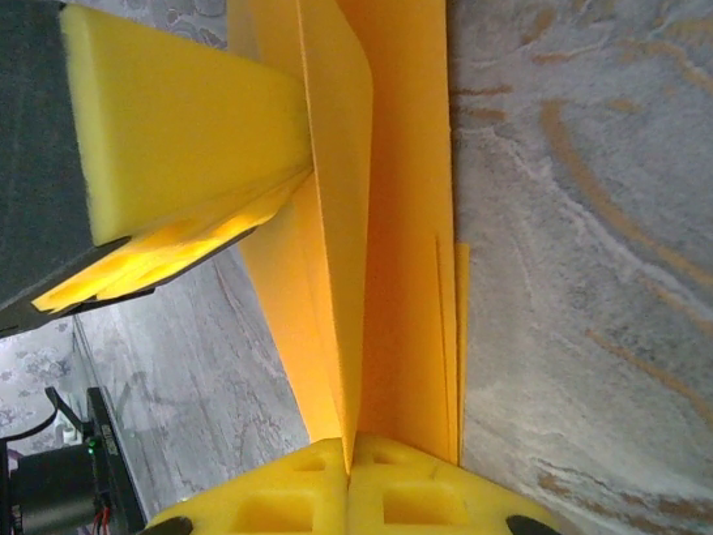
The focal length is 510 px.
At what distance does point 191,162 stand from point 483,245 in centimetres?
4.6

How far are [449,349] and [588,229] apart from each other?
3.0cm

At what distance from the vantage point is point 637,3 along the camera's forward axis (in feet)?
0.186

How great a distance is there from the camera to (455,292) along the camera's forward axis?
0.269 feet

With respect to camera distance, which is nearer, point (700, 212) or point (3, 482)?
point (700, 212)

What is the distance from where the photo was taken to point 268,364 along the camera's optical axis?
145 mm

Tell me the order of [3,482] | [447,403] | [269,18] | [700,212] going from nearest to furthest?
[700,212] → [447,403] → [269,18] → [3,482]

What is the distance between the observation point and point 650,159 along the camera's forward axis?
57mm

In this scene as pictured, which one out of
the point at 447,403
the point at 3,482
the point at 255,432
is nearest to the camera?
the point at 447,403

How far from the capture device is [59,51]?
0.070 meters

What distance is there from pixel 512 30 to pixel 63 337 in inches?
28.57

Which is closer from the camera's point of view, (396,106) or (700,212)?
(700,212)

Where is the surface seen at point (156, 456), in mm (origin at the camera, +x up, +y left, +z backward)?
(-104, 111, -278)

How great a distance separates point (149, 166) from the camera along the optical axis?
0.073 metres

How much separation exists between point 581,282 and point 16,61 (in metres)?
0.085

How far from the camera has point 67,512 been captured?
37.1cm

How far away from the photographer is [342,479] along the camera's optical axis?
2.91 inches

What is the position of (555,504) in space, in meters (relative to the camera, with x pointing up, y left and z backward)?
(-0.032, -0.027, -0.069)

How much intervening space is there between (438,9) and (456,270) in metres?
0.041

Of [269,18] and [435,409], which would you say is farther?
[269,18]

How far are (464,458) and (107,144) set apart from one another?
0.237 ft

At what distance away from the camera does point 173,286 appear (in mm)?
227

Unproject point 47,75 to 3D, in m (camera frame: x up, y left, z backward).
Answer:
(0.028, 0.044, -0.071)
